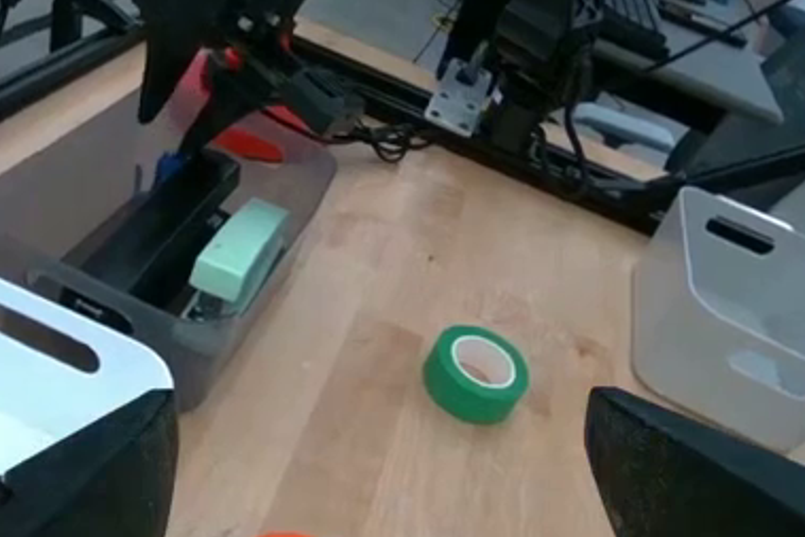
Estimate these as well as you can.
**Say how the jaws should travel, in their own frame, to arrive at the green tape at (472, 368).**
right by 0.088m, down by 0.140m, forward by 0.298m

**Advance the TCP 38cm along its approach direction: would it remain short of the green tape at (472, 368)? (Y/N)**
N

